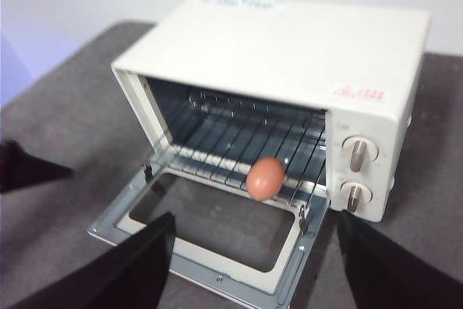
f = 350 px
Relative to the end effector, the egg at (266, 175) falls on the right.
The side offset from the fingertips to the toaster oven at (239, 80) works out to 2 cm to the left.
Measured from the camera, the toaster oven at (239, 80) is 39 cm away.
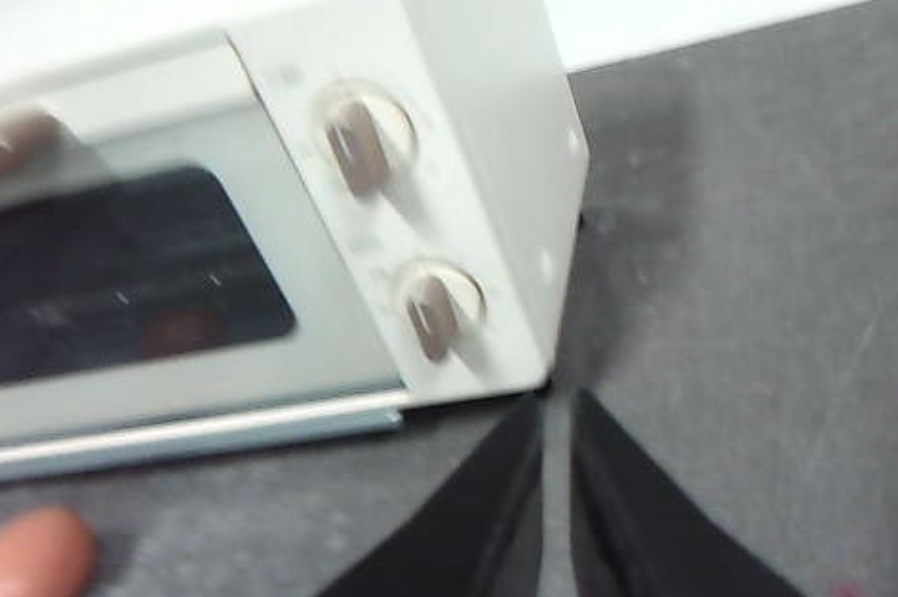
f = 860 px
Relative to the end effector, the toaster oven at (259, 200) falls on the left.
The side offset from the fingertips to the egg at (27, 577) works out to 21 cm to the left.
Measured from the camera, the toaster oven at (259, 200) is 33 cm away.
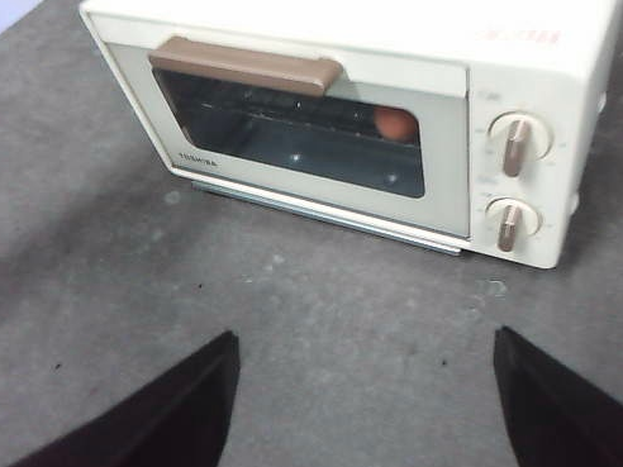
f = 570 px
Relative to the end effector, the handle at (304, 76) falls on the left.
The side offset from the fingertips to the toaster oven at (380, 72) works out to 1 cm to the right.
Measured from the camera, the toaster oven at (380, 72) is 35 cm away.
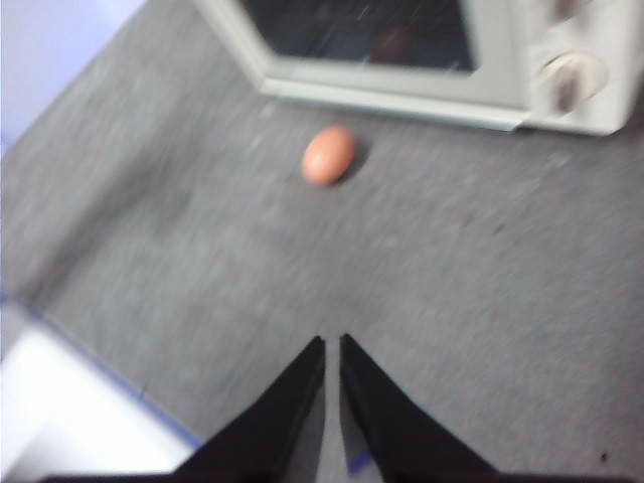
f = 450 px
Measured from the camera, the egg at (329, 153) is 42 cm away.
